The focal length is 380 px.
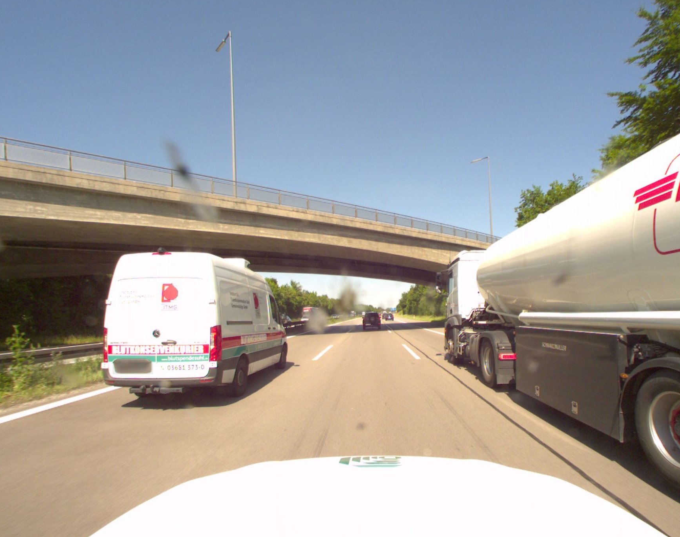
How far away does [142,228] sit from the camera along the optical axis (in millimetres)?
20617

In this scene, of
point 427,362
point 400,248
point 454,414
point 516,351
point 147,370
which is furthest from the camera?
point 400,248

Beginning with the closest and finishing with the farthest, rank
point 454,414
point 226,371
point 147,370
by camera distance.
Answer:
point 147,370, point 454,414, point 226,371

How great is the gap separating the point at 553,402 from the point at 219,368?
16.2 feet

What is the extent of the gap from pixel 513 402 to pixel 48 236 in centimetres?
2310

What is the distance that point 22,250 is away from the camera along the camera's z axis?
25112 mm

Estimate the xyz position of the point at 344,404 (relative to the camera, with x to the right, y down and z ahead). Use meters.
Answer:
(0.09, 2.27, 6.24)

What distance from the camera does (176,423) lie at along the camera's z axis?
5197mm

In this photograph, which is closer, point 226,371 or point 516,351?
point 516,351

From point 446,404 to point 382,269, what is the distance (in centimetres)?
3811

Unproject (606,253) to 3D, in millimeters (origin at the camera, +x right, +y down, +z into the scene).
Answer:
(2767, -156, 3816)

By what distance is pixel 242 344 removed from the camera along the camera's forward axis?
7362mm

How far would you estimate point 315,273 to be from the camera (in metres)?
42.3

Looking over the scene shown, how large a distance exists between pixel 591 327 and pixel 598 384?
0.73 meters

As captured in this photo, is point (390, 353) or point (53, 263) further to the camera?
point (53, 263)

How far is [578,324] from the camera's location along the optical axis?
4.51 m

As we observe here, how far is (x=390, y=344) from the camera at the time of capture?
18.4 meters

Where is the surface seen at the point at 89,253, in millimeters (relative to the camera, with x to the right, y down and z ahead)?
(-16628, -845, 27050)

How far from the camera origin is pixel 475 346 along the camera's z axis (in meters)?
8.93

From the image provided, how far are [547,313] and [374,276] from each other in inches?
1668

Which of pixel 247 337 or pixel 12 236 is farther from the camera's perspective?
pixel 12 236

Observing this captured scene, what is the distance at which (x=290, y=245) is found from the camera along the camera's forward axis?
2707cm

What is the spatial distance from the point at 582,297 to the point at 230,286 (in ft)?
18.6
